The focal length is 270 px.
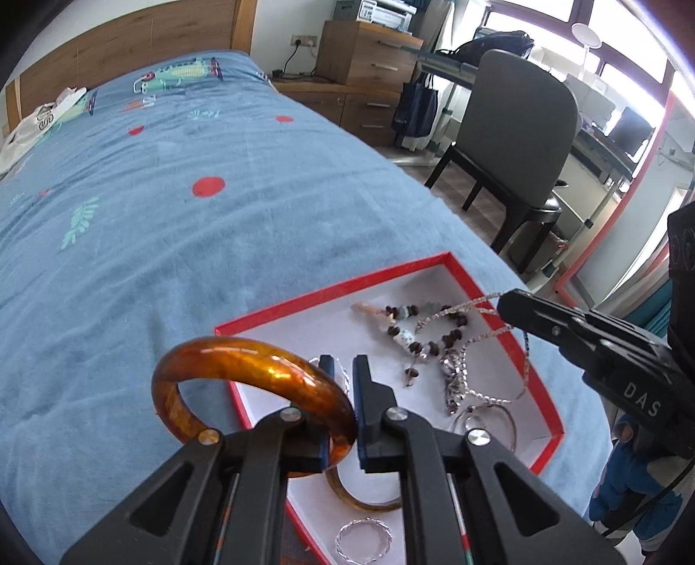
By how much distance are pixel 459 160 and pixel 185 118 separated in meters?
0.88

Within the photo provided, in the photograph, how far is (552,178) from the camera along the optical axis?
57.8 cm

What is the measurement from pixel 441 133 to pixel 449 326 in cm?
171.9

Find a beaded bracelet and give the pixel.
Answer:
(417,343)

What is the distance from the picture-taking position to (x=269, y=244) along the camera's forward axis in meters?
0.24

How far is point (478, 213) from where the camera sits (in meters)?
1.35

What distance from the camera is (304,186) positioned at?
0.31 meters

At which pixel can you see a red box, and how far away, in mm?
(330, 294), 189 mm

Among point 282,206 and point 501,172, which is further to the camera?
point 501,172

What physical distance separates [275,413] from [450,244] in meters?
0.29

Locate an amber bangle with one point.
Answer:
(248, 365)

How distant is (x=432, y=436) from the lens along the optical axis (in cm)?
6.7

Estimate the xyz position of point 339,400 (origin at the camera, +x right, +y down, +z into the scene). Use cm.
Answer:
(-0.1, 3.4, 7.8)

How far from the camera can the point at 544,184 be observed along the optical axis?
0.60 metres

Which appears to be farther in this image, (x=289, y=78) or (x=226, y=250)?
(x=289, y=78)

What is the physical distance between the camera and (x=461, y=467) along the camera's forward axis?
0.202 feet

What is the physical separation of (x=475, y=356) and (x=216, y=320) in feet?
0.72

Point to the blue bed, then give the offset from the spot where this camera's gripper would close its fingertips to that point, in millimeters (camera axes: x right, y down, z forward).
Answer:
(174, 196), offset (-212, -155, 138)

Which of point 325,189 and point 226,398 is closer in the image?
point 226,398

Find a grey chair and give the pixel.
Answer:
(517, 126)

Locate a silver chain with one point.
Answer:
(474, 348)

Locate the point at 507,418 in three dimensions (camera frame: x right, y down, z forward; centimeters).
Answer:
(14.3, 11.0, 18.2)

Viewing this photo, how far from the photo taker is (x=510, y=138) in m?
0.62
